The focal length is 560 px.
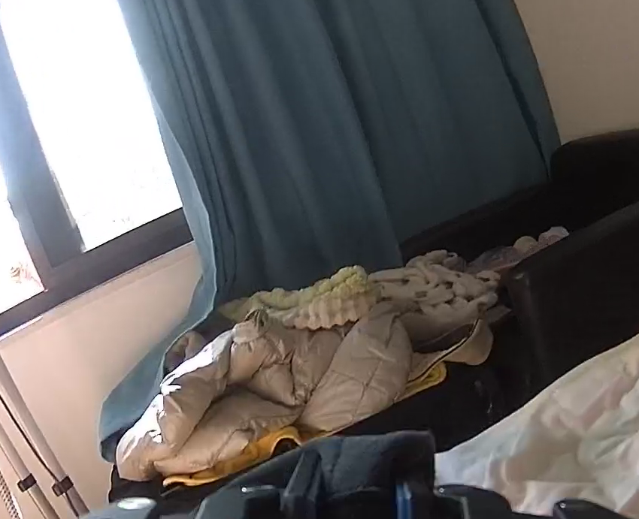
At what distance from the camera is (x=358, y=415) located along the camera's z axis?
971mm

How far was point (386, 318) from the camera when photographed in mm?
1060

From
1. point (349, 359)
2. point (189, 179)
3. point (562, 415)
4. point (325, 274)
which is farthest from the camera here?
point (325, 274)

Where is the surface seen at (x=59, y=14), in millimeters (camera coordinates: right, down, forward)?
(-801, -774, 1484)

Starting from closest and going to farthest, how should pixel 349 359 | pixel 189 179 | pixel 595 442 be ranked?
pixel 595 442 < pixel 349 359 < pixel 189 179

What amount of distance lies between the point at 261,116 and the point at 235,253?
1.214 feet

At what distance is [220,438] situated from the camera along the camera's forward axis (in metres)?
0.95

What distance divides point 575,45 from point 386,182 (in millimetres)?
728

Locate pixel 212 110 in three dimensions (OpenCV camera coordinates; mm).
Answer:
(-276, -387, 1401)

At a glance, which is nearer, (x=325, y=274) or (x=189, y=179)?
(x=189, y=179)

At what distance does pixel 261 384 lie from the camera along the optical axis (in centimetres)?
103.3

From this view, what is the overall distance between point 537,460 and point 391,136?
1.25 meters

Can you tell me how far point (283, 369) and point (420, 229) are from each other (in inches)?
28.68

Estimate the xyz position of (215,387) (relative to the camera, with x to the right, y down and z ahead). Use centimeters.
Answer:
(-19.5, 23.4, 101.0)

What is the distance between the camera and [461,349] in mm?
1055

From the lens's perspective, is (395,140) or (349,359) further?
(395,140)

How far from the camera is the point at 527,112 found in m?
1.71

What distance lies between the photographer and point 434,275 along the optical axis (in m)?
1.28

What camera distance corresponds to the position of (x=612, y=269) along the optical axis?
3.003ft

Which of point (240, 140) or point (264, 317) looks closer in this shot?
point (264, 317)

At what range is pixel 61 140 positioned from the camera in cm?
151.9

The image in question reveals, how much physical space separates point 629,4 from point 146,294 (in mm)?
1511
